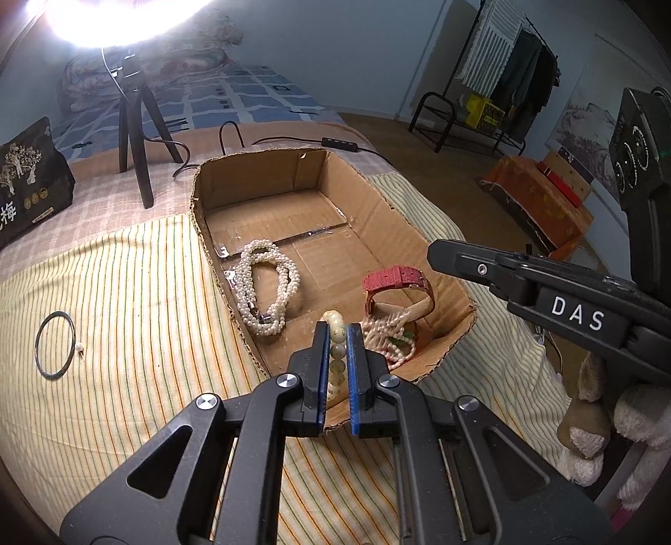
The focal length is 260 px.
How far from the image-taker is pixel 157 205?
261 millimetres

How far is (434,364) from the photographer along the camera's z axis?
0.150 meters

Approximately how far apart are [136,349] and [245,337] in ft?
0.385

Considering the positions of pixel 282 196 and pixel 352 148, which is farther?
pixel 352 148

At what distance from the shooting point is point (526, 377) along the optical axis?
22.6cm

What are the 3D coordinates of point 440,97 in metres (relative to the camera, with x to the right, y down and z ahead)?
(0.712, -1.140, 1.378)

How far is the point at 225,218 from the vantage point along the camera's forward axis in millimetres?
261

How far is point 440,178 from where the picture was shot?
4.288 feet

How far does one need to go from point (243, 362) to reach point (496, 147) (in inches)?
126.92

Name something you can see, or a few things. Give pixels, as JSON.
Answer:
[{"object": "bead bracelet", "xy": [337, 335]}]

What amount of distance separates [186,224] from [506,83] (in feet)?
7.741

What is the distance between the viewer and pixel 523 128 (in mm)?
1668

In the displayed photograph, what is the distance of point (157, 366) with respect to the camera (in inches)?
6.11

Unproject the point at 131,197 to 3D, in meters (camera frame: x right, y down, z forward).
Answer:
(-0.275, -0.090, 0.257)

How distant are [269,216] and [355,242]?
0.101m

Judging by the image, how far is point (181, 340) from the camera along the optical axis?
175 millimetres

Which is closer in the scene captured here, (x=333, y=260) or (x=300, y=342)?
(x=300, y=342)

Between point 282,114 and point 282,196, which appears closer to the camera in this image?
point 282,196
